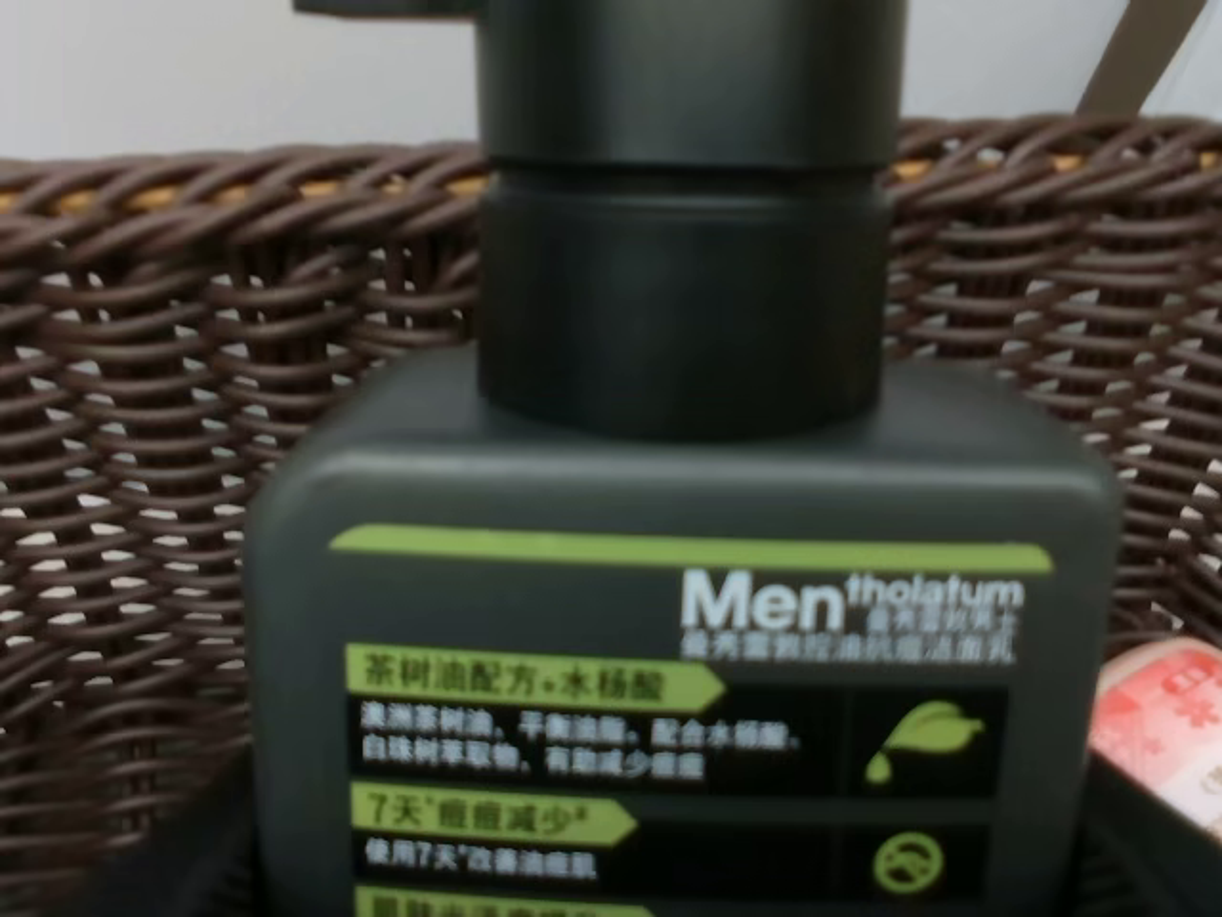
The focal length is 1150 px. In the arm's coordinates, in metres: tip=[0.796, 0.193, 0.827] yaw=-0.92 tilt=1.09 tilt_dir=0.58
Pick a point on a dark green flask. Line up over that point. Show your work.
Dark green flask: pixel (678, 633)
Spot straight below the gripper: (651, 745)
Error right in the image ≈ -0.007 m (measured in the arm's xy plane; from this camera angle, the point appears right of the landing spot)
Error up in the image ≈ -0.017 m (measured in the arm's xy plane; from this camera angle, the point appears above the landing spot)
Image right, in the arm's axes = (cos(yaw), sin(yaw)) = (cos(-0.92), sin(-0.92)) = (0.606, -0.796)
Image up, in the arm's axes = (-sin(yaw), cos(yaw)) = (0.796, 0.606)
Move = error right × image right + error up × image up = -0.007 × (0.606, -0.796) + (-0.017) × (0.796, 0.606) = (-0.018, -0.005) m
New position = tip + move = (0.796, 0.193) + (-0.018, -0.005) = (0.778, 0.188) m
Distance to move = √((-0.018)² + (-0.005)²) = 0.019 m
Lined up to begin with (within 0.02 m)? 0.019 < 0.02, so yes
